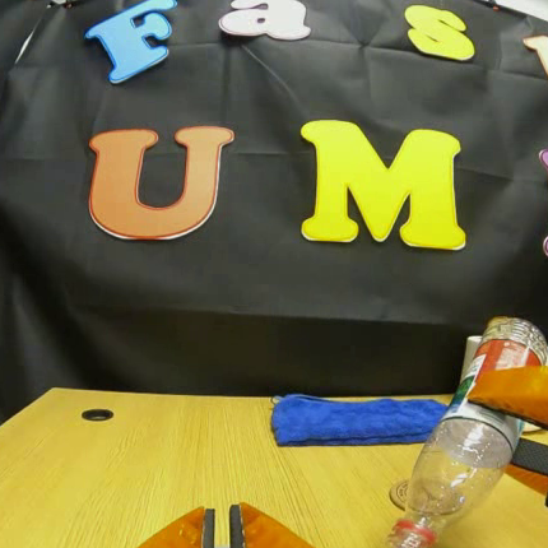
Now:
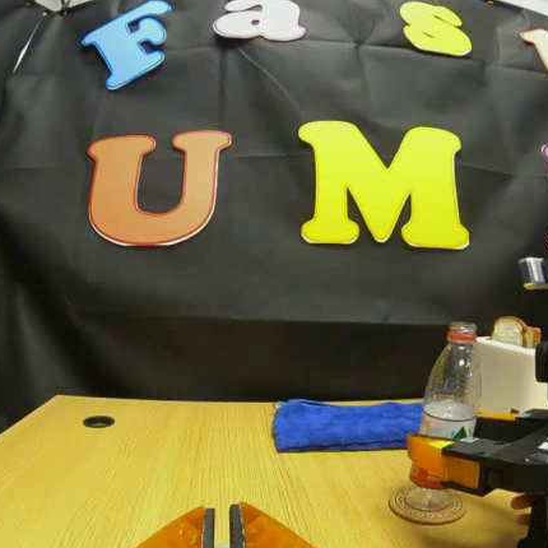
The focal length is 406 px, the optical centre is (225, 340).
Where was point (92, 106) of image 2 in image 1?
[94, 99]
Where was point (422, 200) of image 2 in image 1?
[421, 201]
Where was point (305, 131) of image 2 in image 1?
[307, 130]
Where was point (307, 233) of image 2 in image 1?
[307, 231]
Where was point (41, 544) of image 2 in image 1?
[48, 539]
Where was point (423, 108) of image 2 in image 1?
[425, 111]
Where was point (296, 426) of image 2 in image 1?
[295, 420]
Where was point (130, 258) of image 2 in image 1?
[130, 251]
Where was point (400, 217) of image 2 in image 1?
[399, 217]
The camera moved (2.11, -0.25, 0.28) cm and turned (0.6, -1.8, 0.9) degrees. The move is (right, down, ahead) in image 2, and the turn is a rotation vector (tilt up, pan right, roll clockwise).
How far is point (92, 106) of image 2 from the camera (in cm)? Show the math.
In image 1: (94, 99)
Lens distortion: too large to triangulate
Estimated depth ≈ 78.5 cm
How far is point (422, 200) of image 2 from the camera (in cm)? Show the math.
In image 1: (421, 201)
Lens distortion: too large to triangulate
Estimated depth ≈ 70.0 cm
